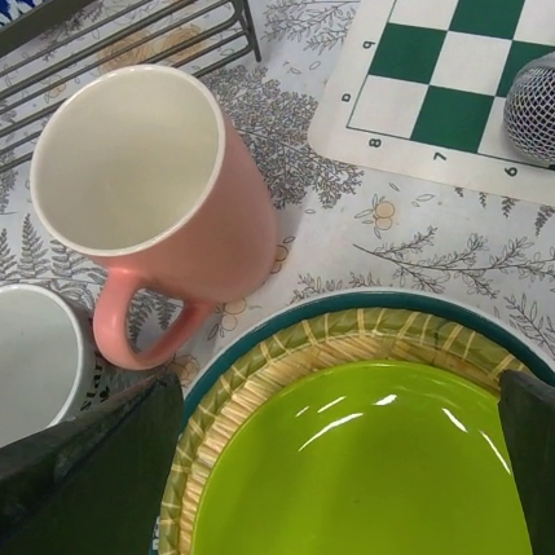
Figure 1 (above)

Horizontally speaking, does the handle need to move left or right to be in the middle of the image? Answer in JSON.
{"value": "right"}

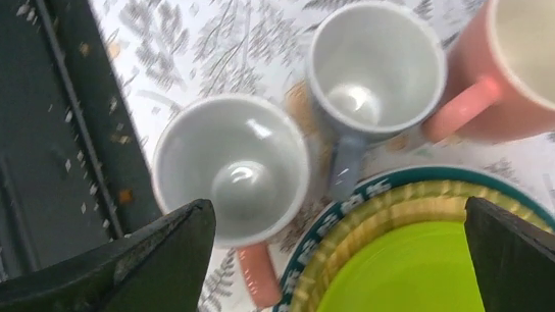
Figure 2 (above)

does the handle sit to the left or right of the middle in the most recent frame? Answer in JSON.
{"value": "right"}

